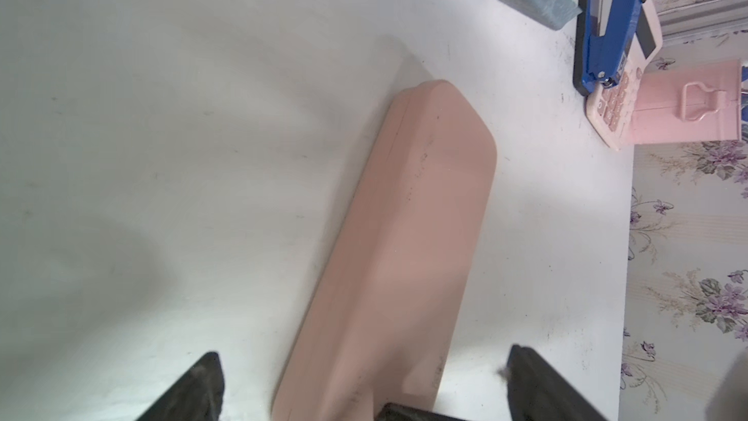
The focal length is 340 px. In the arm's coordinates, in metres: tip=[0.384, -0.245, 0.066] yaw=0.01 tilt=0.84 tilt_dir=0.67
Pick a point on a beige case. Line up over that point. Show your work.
Beige case: pixel (375, 334)
Going straight down, the gripper lands at: (277, 306)
Gap right in the image ≈ 0.029 m
Gap up in the image ≈ -0.010 m
Image right, in the arm's axes = (cos(yaw), sin(yaw)) = (cos(0.01), sin(0.01)) = (1.000, 0.010)
Image up, in the arm's axes = (-sin(yaw), cos(yaw)) = (-0.010, 1.000)
Move = gap right * image right + gap up * image up = 0.029 * (1.000, 0.010) + (-0.010) * (-0.010, 1.000) = (0.029, -0.010) m
New position = tip + move = (0.384, -0.245) + (0.029, -0.010) = (0.413, -0.255) m
Distance to move = sqrt(0.029^2 + (-0.010)^2) = 0.031 m
Lined up before the move (within 0.02 m)? 0.031 >= 0.02, so no
